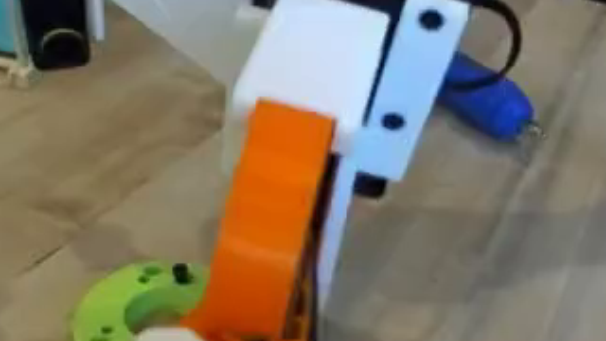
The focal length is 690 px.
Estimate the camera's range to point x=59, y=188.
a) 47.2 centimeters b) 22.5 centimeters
a
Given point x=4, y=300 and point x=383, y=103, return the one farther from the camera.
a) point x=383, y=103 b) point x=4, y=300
b
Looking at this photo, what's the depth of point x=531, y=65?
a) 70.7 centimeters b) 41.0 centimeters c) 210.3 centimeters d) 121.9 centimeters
a
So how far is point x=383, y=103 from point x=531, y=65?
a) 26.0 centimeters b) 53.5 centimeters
b
